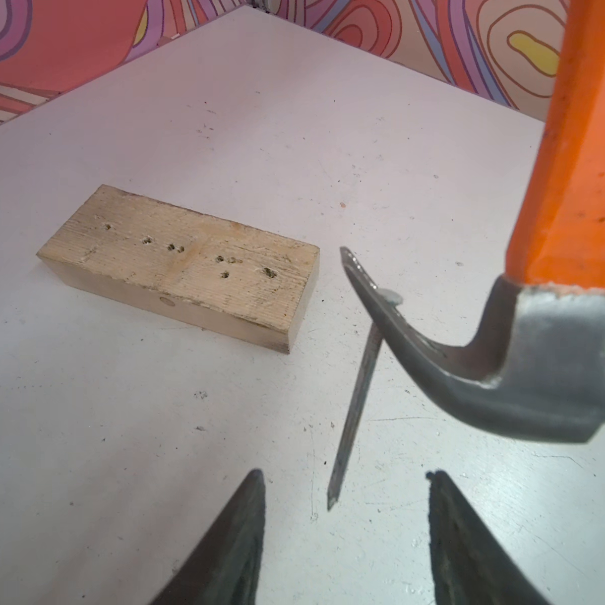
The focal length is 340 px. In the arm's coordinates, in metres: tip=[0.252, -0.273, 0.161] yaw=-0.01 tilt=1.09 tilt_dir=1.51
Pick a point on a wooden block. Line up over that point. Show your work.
Wooden block: at (216, 274)
Going straight down, the gripper lands at: (321, 524)
Offset right in the image ≈ -0.089 m
Offset up in the image ≈ 0.151 m
Image right, in the arm's axes = (cos(yaw), sin(yaw)) = (cos(-0.01), sin(-0.01)) = (1.000, -0.010)
Image up, in the arm's axes = (-sin(yaw), cos(yaw)) = (0.010, 1.000)
Move = offset right * image right + offset up * image up = -0.089 * (1.000, -0.010) + 0.151 * (0.010, 1.000) = (-0.087, 0.152) m
Goal = tip + move = (0.252, -0.273) + (-0.087, 0.152) = (0.165, -0.121) m
Distance to move = sqrt((-0.087)^2 + 0.152^2) = 0.175 m
Lined up to begin with (within 0.02 m)? 0.175 >= 0.02, so no
